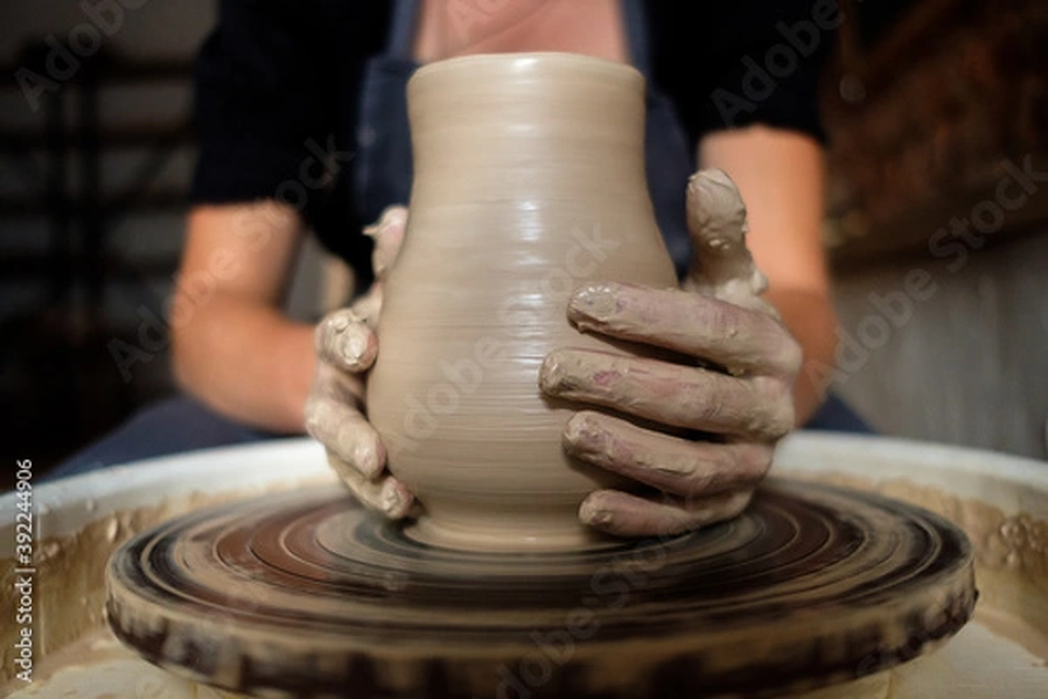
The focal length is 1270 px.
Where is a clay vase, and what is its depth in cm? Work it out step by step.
Position in the image: (507, 289)
Opposite edges: (465, 547), (545, 55)
Size in pixels = sqrt((545 - 465)^2 + (547 - 55)^2) = 498 px
Real size ≈ 17.0 cm
Distance = focal length * real size / size in pixels = 1270 * 17.0 / 498 = 43.4 cm
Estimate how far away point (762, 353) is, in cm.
42.6
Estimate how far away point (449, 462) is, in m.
0.429
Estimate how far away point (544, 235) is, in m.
0.426
